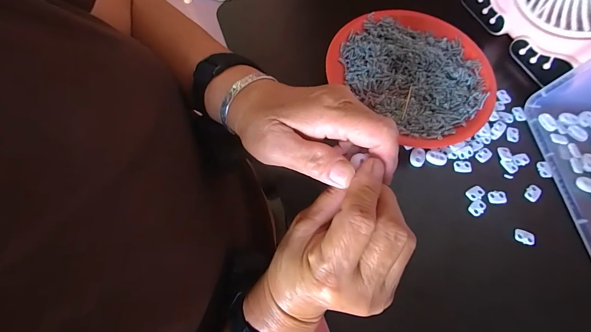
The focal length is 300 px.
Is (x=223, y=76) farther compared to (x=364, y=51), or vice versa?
(x=364, y=51)

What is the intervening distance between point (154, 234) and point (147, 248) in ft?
0.03

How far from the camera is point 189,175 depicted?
234mm

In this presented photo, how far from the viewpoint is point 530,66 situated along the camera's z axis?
377 millimetres

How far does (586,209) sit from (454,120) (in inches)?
6.40

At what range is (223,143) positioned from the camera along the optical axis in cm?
26.7

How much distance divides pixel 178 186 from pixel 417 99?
286 mm

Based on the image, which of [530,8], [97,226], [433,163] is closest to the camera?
[97,226]

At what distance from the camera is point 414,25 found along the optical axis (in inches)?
15.30

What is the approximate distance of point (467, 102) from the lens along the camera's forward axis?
0.35 meters

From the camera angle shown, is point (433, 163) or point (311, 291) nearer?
point (311, 291)

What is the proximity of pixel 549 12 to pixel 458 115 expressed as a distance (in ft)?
0.57

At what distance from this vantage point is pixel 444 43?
37.8cm

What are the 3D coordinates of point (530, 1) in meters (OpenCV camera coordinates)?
(0.291, -0.204, 0.371)

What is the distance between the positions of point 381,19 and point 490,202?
0.843ft

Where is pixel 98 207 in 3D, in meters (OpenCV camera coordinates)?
(-0.107, 0.023, 0.162)

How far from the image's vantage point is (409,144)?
31.7 cm

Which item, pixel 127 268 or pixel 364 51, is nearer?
pixel 127 268

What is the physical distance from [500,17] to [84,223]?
19.65 inches

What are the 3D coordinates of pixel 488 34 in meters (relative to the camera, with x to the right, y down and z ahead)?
(0.268, -0.182, 0.415)

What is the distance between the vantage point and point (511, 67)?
40.3 centimetres

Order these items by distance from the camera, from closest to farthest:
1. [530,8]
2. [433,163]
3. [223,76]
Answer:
[223,76] < [433,163] < [530,8]

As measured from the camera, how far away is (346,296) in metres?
0.17
